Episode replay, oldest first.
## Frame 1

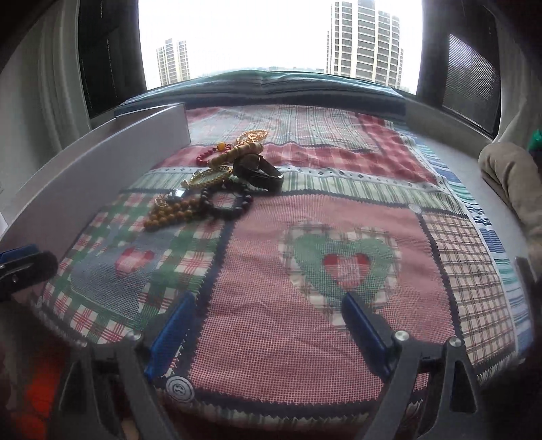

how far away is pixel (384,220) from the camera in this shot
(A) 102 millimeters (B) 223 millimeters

(B) 223 millimeters

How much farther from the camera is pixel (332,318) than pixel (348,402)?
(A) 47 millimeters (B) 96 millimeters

(A) 47 millimeters

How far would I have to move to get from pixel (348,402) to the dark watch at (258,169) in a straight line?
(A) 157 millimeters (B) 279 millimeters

(B) 279 millimeters

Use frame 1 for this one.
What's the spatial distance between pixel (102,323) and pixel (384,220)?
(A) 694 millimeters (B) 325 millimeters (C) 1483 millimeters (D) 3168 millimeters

(B) 325 millimeters

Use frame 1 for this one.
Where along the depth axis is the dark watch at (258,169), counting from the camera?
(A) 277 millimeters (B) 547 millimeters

(A) 277 millimeters

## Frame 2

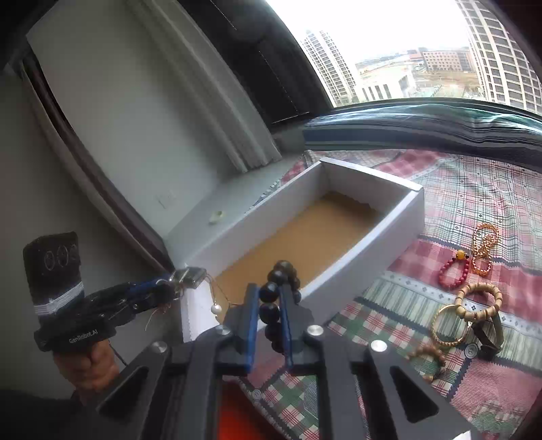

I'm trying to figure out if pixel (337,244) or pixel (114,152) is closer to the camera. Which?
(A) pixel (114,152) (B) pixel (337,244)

(B) pixel (337,244)

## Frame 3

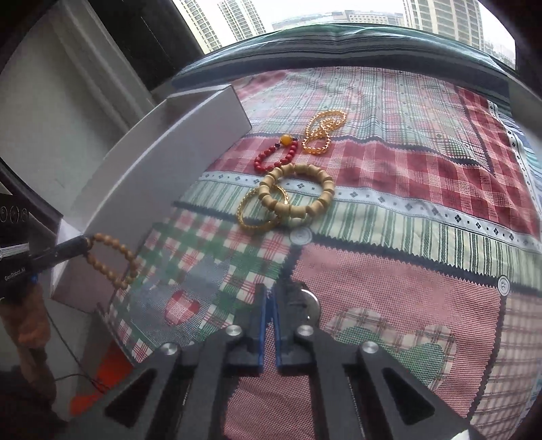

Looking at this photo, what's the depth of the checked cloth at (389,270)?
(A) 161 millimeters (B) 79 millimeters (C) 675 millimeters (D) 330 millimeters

(A) 161 millimeters

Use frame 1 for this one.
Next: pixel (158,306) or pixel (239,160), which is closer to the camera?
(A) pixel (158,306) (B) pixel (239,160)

(A) pixel (158,306)

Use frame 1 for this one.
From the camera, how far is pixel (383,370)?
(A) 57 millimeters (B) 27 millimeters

(A) 57 millimeters

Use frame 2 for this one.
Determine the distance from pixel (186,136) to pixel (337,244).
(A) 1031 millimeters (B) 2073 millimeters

(A) 1031 millimeters

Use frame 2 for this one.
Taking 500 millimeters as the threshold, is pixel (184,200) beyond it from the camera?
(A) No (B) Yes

(B) Yes

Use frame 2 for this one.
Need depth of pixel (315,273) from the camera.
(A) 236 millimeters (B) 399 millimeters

(B) 399 millimeters

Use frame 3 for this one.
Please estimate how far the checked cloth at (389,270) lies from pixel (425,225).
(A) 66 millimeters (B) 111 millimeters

(A) 66 millimeters

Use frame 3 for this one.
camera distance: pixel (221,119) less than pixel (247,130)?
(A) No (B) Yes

(B) Yes

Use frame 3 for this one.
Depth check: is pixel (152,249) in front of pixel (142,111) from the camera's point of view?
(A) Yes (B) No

(A) Yes

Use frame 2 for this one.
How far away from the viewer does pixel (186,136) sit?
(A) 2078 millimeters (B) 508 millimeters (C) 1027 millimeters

(C) 1027 millimeters

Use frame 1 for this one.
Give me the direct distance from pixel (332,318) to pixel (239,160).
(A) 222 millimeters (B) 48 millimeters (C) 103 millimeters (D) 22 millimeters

(A) 222 millimeters

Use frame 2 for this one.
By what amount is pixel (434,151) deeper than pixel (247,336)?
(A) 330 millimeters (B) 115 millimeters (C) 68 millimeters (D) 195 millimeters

(A) 330 millimeters

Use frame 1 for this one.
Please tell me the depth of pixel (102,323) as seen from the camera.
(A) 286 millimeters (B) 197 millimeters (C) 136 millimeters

(C) 136 millimeters

